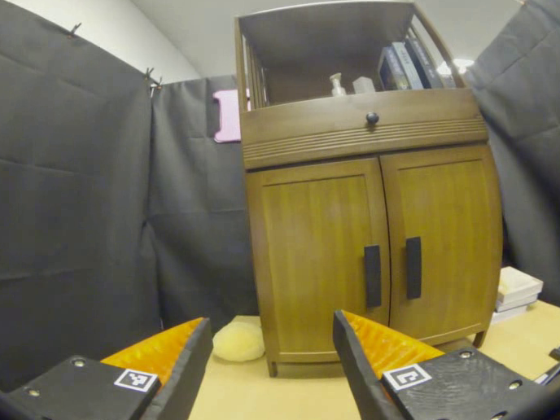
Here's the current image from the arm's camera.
Point to the shoe cabinet, then give the depth in m.
=> column 371, row 216, 0.51 m
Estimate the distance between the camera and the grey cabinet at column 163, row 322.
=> I can't spot any grey cabinet.
